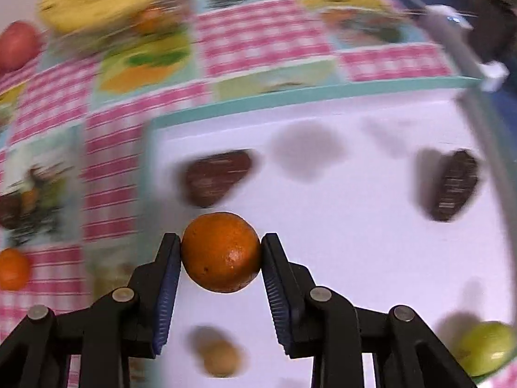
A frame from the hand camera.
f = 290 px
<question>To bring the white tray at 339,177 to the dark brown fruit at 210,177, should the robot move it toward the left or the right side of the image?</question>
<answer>left</answer>
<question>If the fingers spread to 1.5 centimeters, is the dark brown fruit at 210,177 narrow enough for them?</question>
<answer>no</answer>
